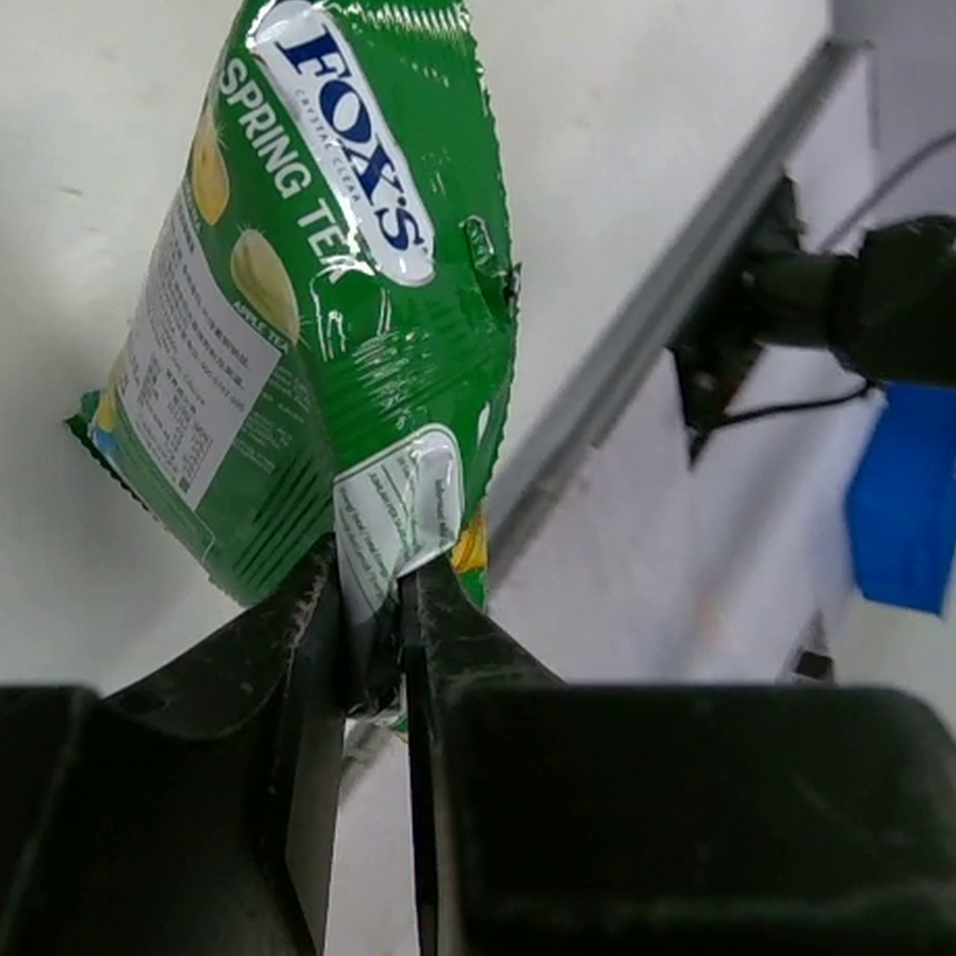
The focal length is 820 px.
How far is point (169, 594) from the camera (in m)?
0.254
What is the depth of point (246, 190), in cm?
11.9
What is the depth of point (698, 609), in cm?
58.8
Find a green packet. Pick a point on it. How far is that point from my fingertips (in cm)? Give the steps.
Where the fingertips would meet: pixel (379, 556), depth ~ 14.9 cm
Green packet: pixel (311, 378), depth ~ 11.8 cm
Forward = object depth - fingertip depth = 11.8 - 14.9 = -3.1 cm
Right of the fingertips ~ -0.9 cm
Down from the fingertips ~ -2.9 cm
Straight-line distance = sqrt(forward**2 + right**2 + down**2) = sqrt((-3.1)**2 + (-0.9)**2 + (-2.9)**2) = 4.3 cm
